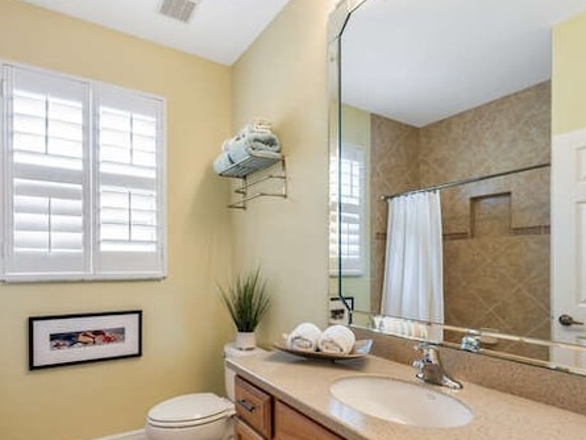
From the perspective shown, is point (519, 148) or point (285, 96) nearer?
point (519, 148)

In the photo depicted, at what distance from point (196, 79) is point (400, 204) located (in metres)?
1.90

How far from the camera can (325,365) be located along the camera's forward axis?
4.49 feet

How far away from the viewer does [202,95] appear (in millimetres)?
2681

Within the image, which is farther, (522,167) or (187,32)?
(187,32)

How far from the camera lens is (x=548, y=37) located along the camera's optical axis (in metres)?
1.12

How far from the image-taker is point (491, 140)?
125 cm

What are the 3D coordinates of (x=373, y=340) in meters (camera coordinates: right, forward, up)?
(0.33, 1.54, -0.51)

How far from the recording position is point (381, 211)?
158 cm

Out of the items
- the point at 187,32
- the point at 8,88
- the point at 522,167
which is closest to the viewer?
the point at 522,167

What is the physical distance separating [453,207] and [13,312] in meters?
2.29

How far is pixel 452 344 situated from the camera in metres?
1.27

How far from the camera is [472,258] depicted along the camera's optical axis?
127 centimetres

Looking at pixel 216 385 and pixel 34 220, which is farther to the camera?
pixel 216 385

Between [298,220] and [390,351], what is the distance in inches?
33.3

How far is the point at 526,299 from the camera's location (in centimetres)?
112

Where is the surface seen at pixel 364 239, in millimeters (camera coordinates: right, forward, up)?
(304, 1648, -90)

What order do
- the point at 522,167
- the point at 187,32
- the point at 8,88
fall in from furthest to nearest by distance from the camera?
the point at 187,32, the point at 8,88, the point at 522,167

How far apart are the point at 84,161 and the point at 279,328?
1.59 m

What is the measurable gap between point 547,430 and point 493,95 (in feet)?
3.10

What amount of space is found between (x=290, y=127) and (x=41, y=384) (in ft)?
6.89

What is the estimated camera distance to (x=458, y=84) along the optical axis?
136 centimetres

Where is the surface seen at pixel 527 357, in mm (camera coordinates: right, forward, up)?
(658, 1092, -396)
